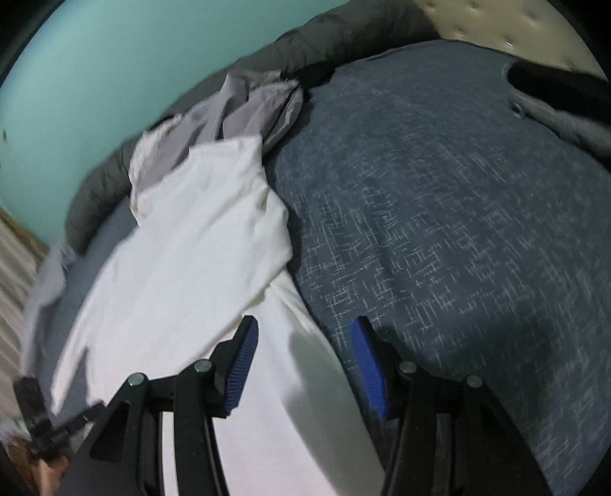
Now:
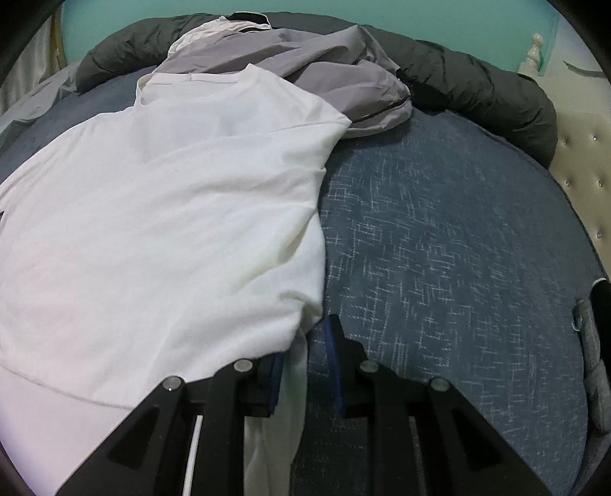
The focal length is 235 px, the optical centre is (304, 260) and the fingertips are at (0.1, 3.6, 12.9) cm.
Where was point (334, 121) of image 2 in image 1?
[253, 142]
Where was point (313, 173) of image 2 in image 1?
[257, 173]
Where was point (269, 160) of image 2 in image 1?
[232, 183]
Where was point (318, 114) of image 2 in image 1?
[243, 145]
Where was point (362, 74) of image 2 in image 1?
[253, 104]
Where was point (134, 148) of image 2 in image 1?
[158, 239]
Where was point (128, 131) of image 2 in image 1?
[150, 234]
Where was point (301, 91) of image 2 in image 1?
[228, 140]
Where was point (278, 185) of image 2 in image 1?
[245, 192]
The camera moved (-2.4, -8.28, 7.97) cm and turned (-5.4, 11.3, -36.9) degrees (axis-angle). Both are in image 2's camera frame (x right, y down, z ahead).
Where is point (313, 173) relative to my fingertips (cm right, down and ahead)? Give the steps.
In image 1: (257, 173)
Lens distortion: too large to triangulate
Depth ≈ 15.2 cm
Right of the camera ≈ 0.6 cm
Down from the camera ≈ -6.0 cm
From the fingertips = (right, down, depth) - fingertips = (0.6, -6.0, 15.2) - (0.1, 3.6, 12.9) = (0.5, -9.6, 2.3) cm
Is that point where the fingertips would close? no
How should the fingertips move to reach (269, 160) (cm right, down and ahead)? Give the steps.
In image 1: (232, 183)
Lens distortion: too large to triangulate
Depth ≈ 15.6 cm
Right of the camera ≈ -2.5 cm
Down from the camera ≈ -7.2 cm
From the fingertips = (right, down, depth) - fingertips = (-2.5, -7.2, 15.6) - (0.1, 3.6, 12.9) = (-2.6, -10.8, 2.7) cm
Is that point where the fingertips would close? no
